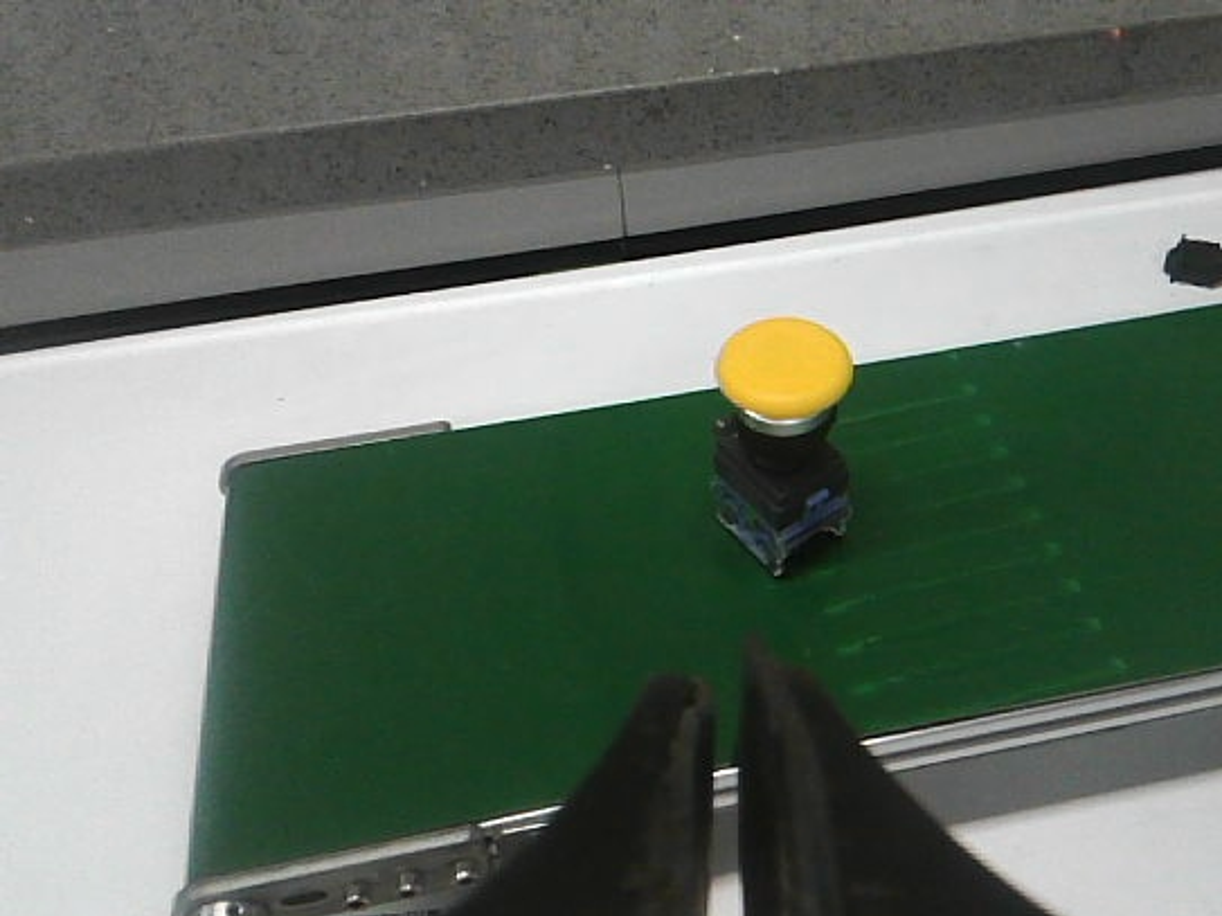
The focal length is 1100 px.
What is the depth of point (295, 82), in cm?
49.4
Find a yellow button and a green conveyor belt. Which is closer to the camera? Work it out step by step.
Yellow button: at (782, 370), depth ≈ 29.9 cm
Green conveyor belt: at (1097, 507), depth ≈ 36.5 cm
Depths: 29.9 < 36.5
Answer: yellow button
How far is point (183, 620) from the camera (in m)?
0.425
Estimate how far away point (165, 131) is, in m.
0.470
